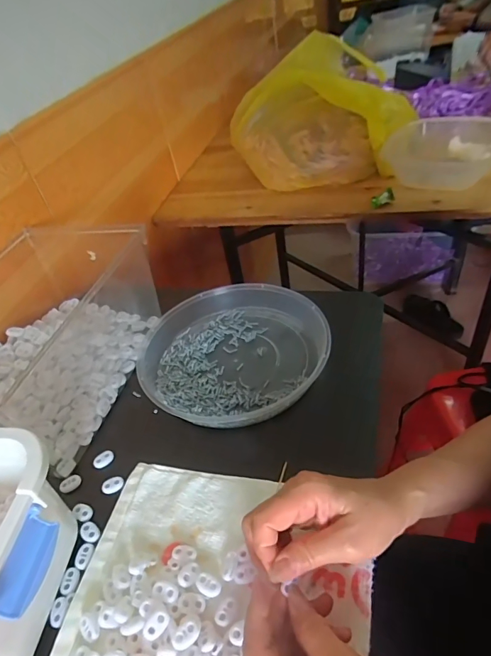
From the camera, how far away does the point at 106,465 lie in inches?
17.44

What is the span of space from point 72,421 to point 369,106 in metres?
0.812

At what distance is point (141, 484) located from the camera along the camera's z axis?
412mm

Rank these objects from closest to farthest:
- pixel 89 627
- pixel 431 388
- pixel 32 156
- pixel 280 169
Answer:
pixel 89 627
pixel 32 156
pixel 431 388
pixel 280 169

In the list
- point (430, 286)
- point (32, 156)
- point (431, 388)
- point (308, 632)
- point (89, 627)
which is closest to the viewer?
point (308, 632)

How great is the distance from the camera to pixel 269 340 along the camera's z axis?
0.555m

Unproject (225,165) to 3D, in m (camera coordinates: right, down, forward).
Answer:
(-0.054, -0.423, 1.115)

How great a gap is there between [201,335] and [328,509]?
13.07 inches

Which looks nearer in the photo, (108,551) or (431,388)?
(108,551)

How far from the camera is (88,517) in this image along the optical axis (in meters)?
0.397

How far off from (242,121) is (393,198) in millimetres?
407

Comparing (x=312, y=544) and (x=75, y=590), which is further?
(x=75, y=590)

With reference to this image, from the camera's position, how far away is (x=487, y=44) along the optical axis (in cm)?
118.8

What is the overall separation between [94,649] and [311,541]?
196 mm

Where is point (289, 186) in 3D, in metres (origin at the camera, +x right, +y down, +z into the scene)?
(0.093, -0.301, 0.914)

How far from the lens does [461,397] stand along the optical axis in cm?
75.2

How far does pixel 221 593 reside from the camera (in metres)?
0.326

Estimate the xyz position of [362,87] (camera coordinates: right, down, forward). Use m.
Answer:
(0.233, -0.477, 0.865)

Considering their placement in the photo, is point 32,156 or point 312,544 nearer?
point 312,544

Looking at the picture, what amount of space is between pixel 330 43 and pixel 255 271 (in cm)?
82.8

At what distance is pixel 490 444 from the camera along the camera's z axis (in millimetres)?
358

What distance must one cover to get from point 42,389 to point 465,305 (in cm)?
158.5

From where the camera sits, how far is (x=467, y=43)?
5.969ft
